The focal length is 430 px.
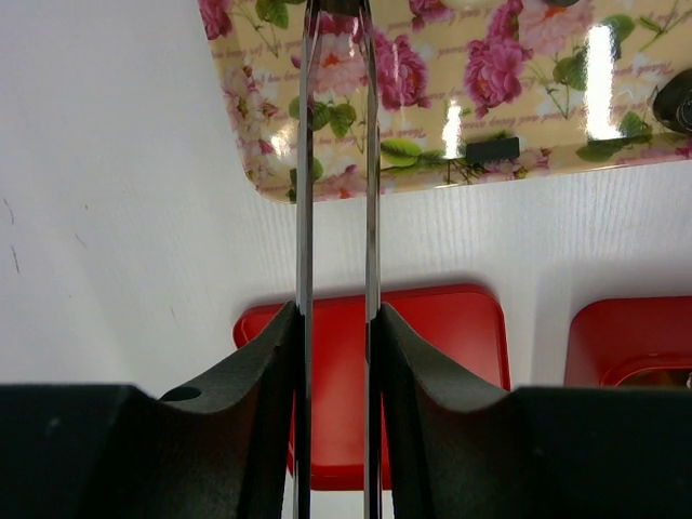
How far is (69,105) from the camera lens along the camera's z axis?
0.834 feet

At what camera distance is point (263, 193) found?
24.2 cm

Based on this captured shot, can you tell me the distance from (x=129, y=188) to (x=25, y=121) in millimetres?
73

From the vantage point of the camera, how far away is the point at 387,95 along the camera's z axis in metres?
0.221

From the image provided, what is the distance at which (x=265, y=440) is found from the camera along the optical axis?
72mm

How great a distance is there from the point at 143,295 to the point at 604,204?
0.311 meters

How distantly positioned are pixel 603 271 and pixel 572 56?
0.124m

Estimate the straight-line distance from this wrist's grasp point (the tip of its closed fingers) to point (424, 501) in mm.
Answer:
84

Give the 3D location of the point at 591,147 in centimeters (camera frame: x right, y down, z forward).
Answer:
(12.5, -5.8, 21.5)

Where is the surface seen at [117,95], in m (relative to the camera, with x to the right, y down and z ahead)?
(-0.135, -0.098, 0.247)

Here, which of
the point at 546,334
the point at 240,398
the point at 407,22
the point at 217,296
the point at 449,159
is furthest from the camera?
the point at 217,296

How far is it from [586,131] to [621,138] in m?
0.018

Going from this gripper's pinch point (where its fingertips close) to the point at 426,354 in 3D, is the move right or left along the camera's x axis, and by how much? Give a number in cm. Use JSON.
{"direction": "right", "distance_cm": 2.1}

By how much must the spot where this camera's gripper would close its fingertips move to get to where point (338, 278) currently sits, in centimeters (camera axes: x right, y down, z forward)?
(-0.2, -0.7, 13.2)

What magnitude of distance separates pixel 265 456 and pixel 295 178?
0.645 feet

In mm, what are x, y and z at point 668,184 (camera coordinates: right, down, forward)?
(170, -41, 222)

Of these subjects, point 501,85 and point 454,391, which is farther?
point 501,85

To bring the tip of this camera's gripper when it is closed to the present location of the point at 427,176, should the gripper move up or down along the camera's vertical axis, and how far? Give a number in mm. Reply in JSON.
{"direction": "up", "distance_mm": 64}

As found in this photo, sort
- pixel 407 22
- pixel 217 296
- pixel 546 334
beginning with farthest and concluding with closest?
pixel 217 296, pixel 546 334, pixel 407 22

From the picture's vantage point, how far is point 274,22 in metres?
0.214

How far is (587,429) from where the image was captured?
3.2 centimetres

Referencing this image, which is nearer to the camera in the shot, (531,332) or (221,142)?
(221,142)

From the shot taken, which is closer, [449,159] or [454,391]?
[454,391]

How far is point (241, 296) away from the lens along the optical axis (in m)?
0.300

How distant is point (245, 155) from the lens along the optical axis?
23.6cm

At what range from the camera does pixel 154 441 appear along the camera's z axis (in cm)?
3.8

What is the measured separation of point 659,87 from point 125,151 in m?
0.293
